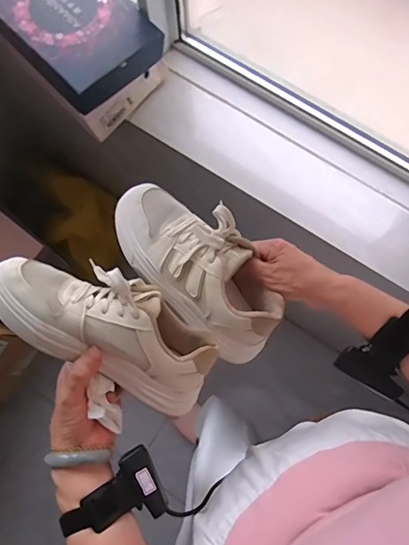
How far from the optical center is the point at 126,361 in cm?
43.1

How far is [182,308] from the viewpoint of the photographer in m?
0.520

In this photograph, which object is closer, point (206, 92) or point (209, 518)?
point (209, 518)

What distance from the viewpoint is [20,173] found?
1.218 metres

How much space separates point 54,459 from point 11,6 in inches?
27.29

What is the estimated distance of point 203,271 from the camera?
1.618ft

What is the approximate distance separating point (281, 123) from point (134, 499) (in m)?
0.638

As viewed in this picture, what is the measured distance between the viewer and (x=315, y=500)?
0.376 m

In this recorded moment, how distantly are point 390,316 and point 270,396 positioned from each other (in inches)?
36.24

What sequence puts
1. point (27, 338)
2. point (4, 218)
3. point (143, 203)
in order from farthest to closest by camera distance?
1. point (4, 218)
2. point (143, 203)
3. point (27, 338)

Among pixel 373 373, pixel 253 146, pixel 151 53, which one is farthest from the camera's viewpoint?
pixel 253 146

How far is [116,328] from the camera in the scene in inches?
16.43

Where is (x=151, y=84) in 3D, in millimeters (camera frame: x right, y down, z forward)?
(-95, -328, 785)

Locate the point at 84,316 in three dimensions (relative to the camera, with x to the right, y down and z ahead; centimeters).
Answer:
(-11.8, 4.4, 41.5)

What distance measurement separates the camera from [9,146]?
3.860 feet

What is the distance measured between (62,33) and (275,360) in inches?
38.92

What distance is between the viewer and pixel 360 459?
408 millimetres

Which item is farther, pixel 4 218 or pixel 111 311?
pixel 4 218

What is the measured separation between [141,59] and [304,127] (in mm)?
292

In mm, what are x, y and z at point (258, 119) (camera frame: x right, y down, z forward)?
(92, -264, 789)

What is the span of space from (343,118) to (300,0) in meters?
0.288

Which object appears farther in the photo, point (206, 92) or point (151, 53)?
point (206, 92)

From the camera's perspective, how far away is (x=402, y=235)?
0.752 m
